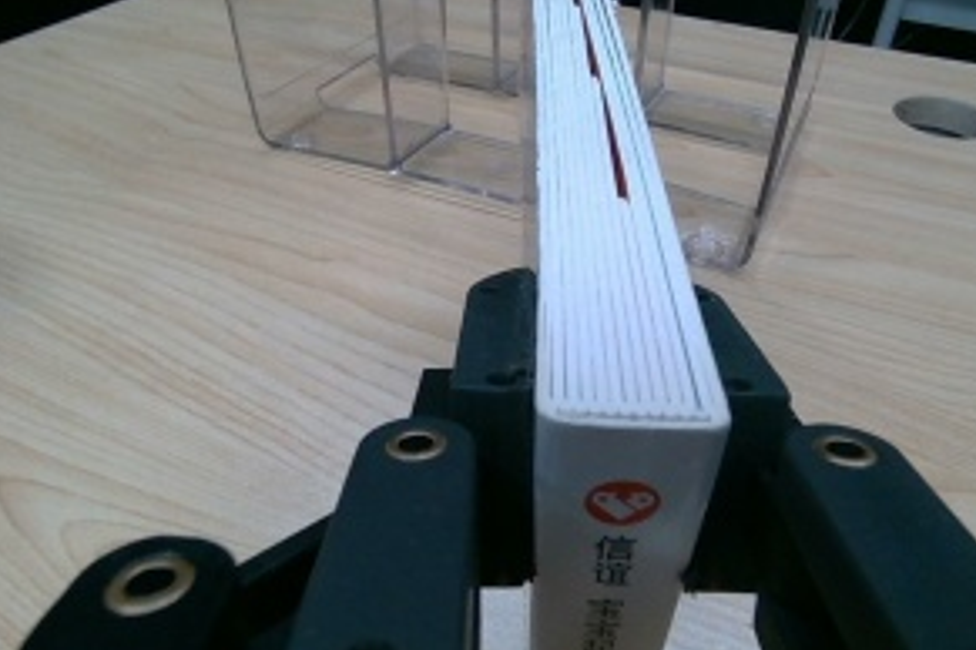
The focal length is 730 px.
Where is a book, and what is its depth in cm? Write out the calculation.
Location: (622, 269)
Edge pixels: (539, 313), (700, 311)
Span in pixels = √((700 − 539)² + (313 − 311)²) = 161 px
Physical span ≈ 1.7 cm
Distance = focal length × physical span / span in pixels = 730 × 1.7 / 161 = 7.7 cm
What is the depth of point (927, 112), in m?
0.388
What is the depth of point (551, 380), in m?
0.070
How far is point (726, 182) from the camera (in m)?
0.333
